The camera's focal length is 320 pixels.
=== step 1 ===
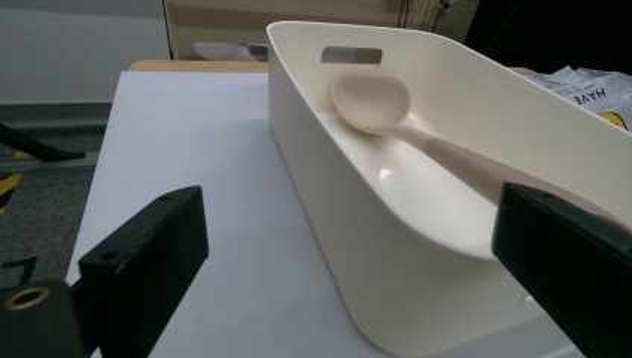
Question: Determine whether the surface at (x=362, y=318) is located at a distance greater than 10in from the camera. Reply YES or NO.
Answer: NO

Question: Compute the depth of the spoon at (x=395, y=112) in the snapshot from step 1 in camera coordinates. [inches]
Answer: Approximately 13.6in

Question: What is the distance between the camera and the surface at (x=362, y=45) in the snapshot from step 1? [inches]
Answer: Approximately 13.1in

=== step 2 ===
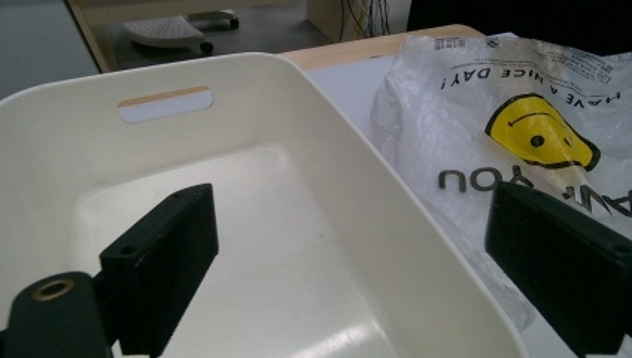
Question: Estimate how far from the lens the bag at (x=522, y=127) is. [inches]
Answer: Approximately 12.8in

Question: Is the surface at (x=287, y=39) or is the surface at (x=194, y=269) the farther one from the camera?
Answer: The surface at (x=287, y=39)

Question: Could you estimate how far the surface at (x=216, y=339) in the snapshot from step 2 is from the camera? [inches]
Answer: Approximately 7.8in

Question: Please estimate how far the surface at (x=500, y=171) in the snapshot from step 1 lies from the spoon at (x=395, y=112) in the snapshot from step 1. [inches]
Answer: Approximately 8.3in

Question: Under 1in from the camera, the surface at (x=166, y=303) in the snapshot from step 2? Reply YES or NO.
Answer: NO

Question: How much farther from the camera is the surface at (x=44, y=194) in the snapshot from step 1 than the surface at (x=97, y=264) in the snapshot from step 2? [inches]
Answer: 30.2in

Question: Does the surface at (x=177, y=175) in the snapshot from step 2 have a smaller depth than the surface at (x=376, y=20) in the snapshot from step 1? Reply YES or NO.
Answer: YES

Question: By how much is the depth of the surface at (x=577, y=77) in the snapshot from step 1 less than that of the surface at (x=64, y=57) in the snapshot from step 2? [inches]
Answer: 26.9in

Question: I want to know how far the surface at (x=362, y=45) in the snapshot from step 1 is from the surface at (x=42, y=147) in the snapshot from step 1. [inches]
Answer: Approximately 48.1in

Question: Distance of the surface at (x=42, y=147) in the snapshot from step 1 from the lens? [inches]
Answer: Approximately 42.4in

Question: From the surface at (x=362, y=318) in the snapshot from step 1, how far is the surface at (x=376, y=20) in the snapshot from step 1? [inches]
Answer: Approximately 63.7in

